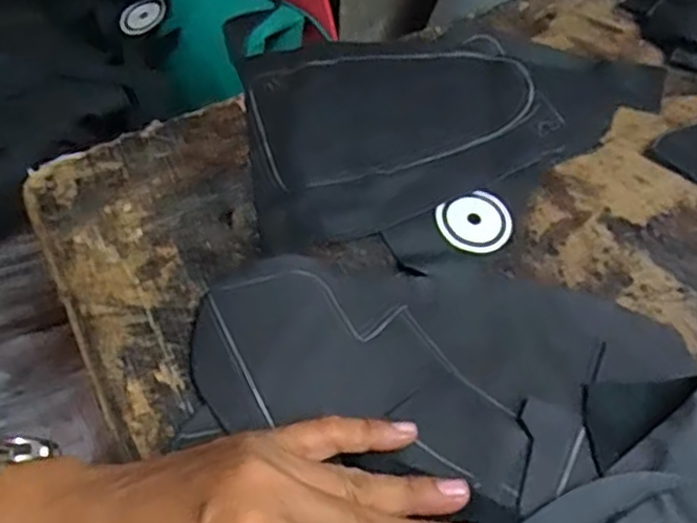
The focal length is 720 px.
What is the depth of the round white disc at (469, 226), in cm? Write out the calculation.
Edges: (434, 221), (513, 221)
True span: about 4.2 cm
Span in pixels = 513 - 434 = 79 px
Depth = focal length * true span / span in pixels = 720 * 4.2 / 79 = 38.3 cm
